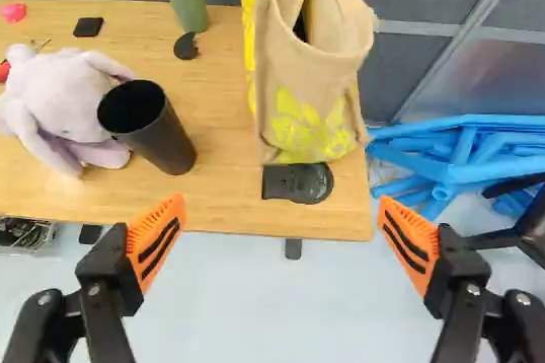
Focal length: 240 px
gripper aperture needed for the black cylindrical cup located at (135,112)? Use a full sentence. Edge to edge, the black cylindrical cup located at (135,112) spans 8.4 centimetres.
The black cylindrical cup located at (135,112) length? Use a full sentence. Judging from the image, the black cylindrical cup located at (135,112) is about 16.5 centimetres long.
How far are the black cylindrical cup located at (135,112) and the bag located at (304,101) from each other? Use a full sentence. Going straight from the black cylindrical cup located at (135,112) to the bag located at (304,101) covers 26.9 centimetres.
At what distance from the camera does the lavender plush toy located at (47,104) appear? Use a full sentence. In camera coordinates, the lavender plush toy located at (47,104) has a depth of 32.1 centimetres.
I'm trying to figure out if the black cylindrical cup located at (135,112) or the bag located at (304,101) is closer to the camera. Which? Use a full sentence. Checking the black cylindrical cup located at (135,112) against the bag located at (304,101), the one with less depth is the bag.
